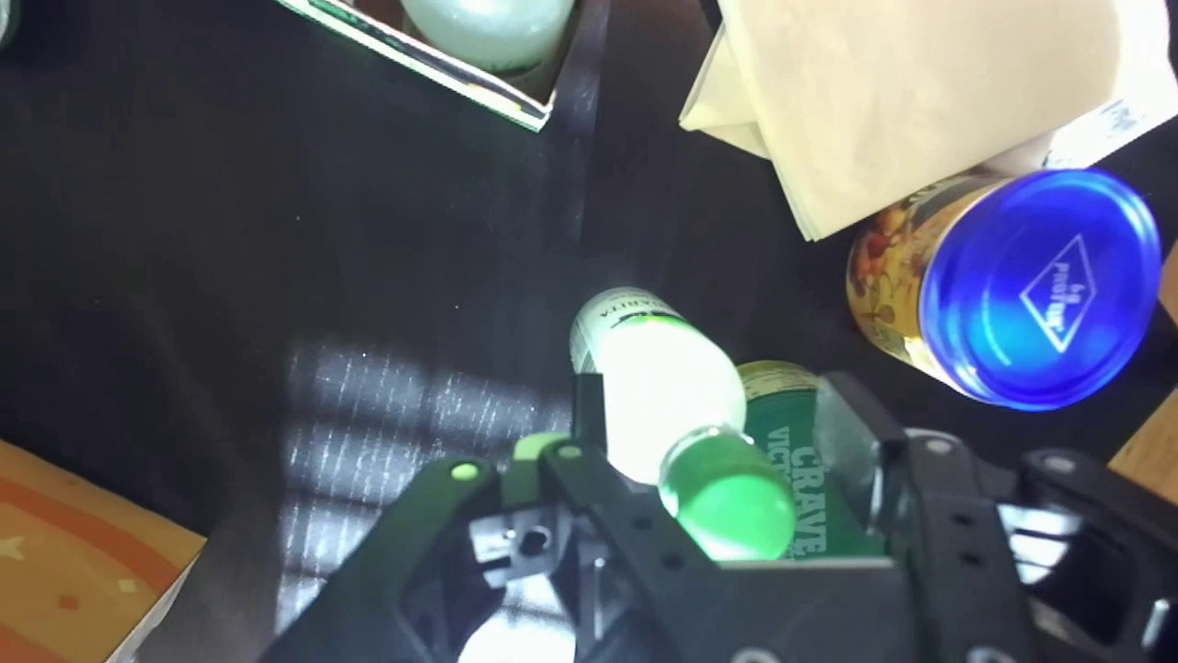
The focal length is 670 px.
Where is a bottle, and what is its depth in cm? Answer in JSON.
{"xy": [673, 388], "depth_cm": 18.4}
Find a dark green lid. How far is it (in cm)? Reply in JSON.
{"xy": [725, 494], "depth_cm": 14.5}
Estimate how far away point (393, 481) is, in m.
0.303
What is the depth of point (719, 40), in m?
0.266
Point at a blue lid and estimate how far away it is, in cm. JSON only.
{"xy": [1045, 268], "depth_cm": 23.7}
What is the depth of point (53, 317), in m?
0.273
